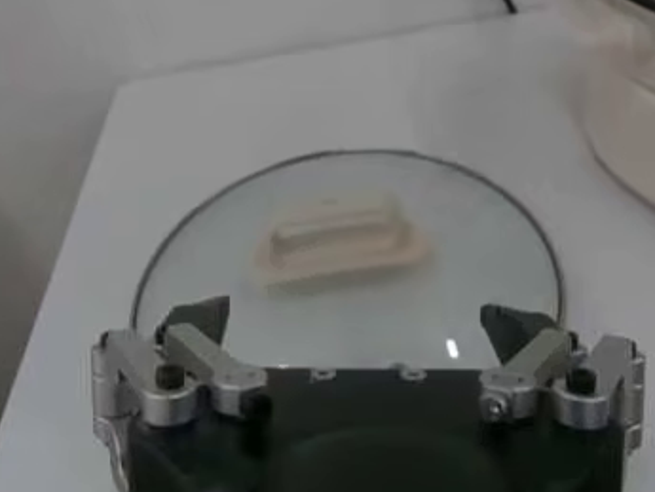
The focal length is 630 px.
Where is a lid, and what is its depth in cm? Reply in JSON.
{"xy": [361, 246], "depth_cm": 39.5}
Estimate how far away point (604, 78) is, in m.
0.447
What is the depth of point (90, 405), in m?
0.378
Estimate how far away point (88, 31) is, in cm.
66.4
